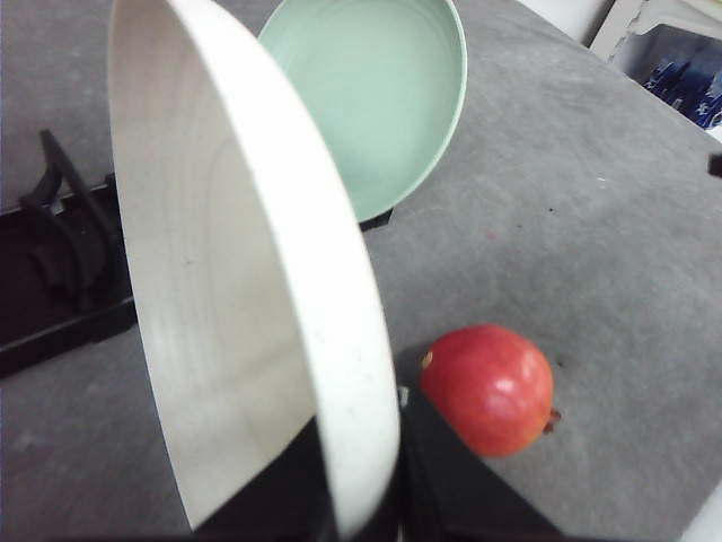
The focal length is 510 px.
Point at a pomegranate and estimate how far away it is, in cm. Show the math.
Pixel: (487, 378)
Endpoints: (451, 333), (535, 438)
Span in pixels = √((535 − 451)² + (438 − 333)²) = 134 px
Actual span ≈ 7.5 cm
Distance = focal length × actual span ÷ span in pixels = 510 × 7.5 ÷ 134 = 28.5 cm
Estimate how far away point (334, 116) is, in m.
0.417
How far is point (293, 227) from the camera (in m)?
0.079
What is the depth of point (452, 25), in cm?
34.8
